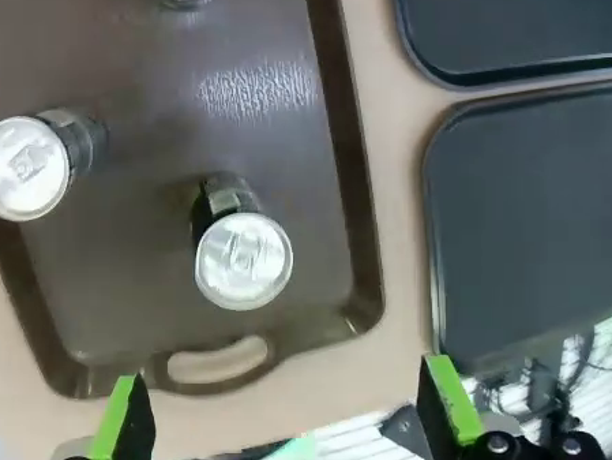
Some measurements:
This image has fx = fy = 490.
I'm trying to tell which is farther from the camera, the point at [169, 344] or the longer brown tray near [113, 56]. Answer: The point at [169, 344].
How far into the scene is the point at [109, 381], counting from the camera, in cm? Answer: Approximately 37.3 centimetres.
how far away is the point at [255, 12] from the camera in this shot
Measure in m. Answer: Approximately 0.327 metres.
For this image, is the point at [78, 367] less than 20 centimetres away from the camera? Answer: Nope.
